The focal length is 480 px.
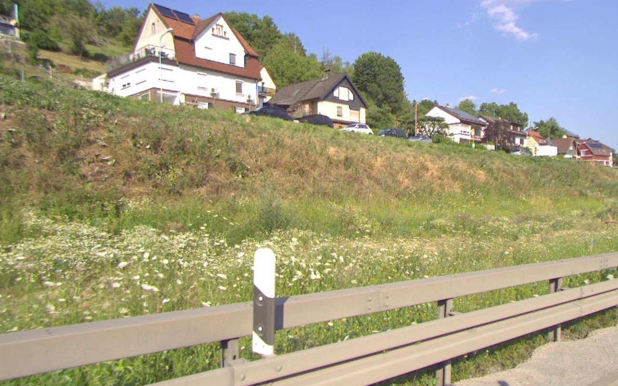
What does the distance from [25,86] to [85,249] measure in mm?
10278

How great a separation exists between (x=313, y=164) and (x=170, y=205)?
1180 cm

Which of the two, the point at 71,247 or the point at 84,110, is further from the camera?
the point at 84,110

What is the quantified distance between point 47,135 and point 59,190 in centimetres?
216

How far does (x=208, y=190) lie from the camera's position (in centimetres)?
1704

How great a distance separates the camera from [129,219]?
1194cm

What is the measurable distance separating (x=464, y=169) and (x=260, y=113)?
17.0 metres

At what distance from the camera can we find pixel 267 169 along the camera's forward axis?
68.0 ft

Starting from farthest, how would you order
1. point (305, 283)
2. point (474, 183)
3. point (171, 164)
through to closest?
point (474, 183) → point (171, 164) → point (305, 283)

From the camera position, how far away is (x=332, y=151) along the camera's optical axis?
26.7 meters

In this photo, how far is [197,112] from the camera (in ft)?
76.6

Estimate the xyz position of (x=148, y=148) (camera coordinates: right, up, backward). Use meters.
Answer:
(-5.29, 1.41, -16.35)

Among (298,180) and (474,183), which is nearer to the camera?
(298,180)

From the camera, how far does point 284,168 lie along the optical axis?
69.8 ft

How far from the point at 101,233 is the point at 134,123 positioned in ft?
24.5

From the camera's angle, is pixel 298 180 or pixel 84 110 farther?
pixel 298 180

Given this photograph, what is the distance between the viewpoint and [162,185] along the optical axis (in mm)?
15707

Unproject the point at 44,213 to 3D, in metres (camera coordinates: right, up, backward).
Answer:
(-6.38, -0.49, -12.01)

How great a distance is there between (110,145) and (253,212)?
17.5 ft

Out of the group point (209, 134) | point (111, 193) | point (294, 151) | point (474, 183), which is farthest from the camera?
point (474, 183)

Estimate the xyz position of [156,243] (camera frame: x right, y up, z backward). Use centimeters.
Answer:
(-265, -86, -853)

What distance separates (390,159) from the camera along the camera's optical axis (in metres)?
30.5

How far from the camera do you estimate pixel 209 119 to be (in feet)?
68.7
